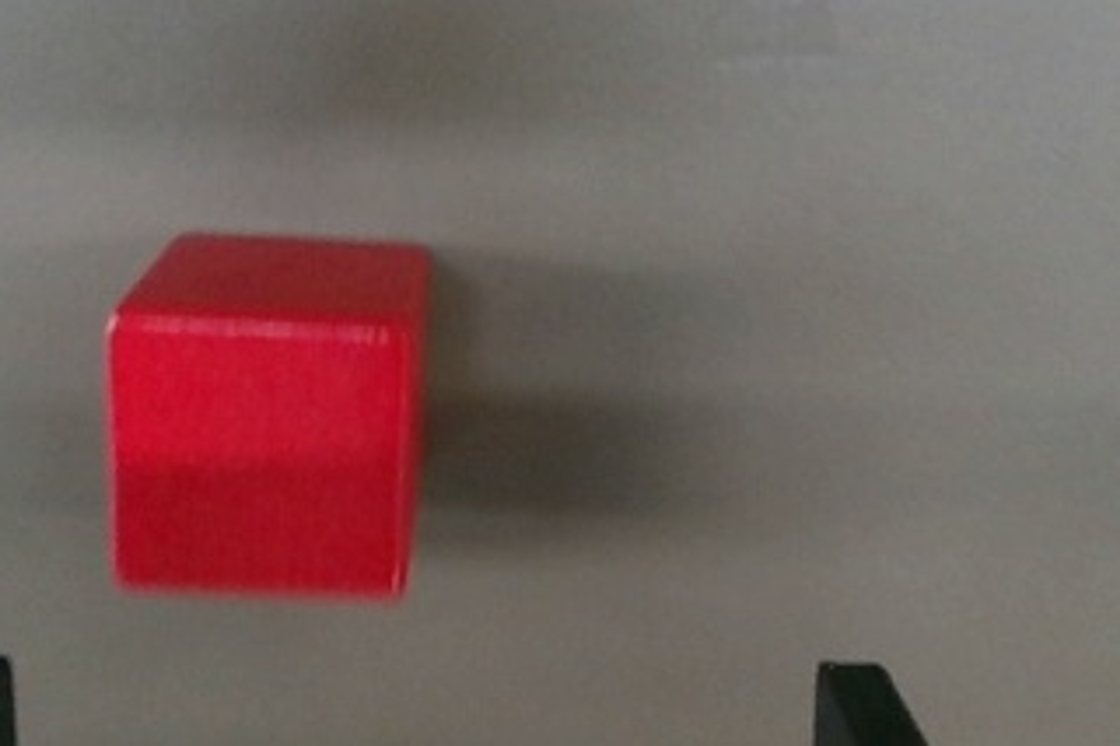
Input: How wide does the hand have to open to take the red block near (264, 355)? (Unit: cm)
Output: 4.9 cm
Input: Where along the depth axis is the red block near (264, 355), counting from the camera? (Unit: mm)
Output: 218 mm
